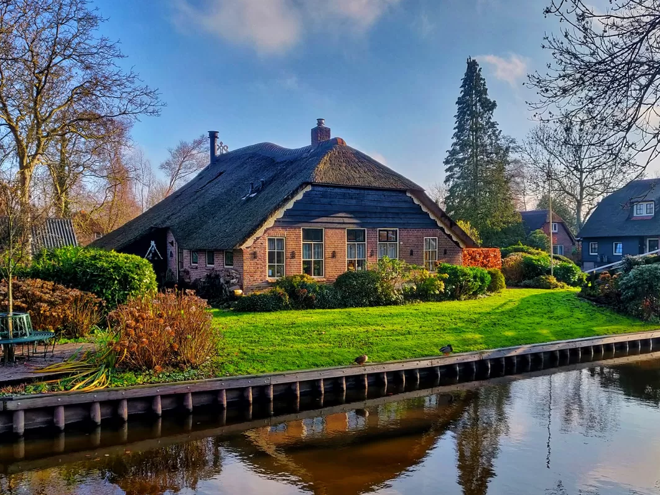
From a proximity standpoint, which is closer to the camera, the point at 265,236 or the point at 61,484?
the point at 61,484

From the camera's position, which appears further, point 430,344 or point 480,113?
point 480,113

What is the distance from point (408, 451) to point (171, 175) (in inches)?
1733

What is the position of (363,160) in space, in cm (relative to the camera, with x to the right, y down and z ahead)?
(134, -339, 2097)

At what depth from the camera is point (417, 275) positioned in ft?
63.0

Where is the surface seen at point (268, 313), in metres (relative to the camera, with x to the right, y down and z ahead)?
(-1.77, 1.93, 15.70)

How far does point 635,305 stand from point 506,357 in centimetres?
729

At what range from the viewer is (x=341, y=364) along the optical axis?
11028 millimetres

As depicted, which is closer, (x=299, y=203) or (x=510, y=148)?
(x=299, y=203)

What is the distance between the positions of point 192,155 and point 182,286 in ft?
95.5

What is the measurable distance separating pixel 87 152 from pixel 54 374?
1676cm

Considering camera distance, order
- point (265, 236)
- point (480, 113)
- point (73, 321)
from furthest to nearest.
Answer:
point (480, 113)
point (265, 236)
point (73, 321)

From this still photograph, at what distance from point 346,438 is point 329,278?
1078cm

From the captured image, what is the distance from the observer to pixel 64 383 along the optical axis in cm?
918

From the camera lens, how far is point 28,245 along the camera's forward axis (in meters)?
14.4

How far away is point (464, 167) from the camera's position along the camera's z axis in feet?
118

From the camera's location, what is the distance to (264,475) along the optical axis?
7.34m

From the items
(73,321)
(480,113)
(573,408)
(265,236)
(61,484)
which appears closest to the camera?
(61,484)

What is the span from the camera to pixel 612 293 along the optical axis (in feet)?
58.7

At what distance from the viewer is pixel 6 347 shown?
1042 cm

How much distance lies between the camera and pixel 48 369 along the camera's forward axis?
378 inches

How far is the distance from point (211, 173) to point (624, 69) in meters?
25.3

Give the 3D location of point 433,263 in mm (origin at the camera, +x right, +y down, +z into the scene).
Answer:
(4180, 666, 21372)
